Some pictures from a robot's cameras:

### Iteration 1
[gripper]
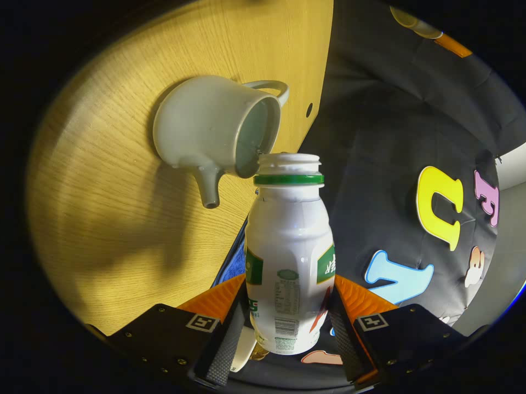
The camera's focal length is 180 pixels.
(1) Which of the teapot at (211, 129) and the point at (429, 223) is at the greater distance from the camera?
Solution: the point at (429, 223)
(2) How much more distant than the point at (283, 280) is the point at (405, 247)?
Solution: 29.2 centimeters
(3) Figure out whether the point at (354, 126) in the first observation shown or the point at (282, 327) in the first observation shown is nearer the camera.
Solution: the point at (282, 327) in the first observation shown
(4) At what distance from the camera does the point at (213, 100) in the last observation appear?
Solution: 6.9 centimeters

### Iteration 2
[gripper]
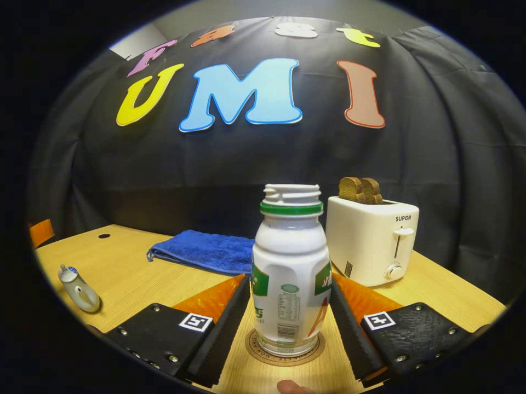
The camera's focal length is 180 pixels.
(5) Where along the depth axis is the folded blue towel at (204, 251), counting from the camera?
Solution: 35.4 centimeters
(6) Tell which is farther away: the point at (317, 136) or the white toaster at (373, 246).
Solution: the point at (317, 136)
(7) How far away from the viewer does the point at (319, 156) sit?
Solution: 41.3 centimeters
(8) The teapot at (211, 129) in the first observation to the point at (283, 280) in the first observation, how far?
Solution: 8.5 centimeters
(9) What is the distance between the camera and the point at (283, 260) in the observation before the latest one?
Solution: 7.0 centimeters
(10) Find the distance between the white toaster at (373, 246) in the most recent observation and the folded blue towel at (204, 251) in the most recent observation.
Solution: 33.3 centimeters
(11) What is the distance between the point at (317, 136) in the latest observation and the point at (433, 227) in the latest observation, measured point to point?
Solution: 51.6 centimeters
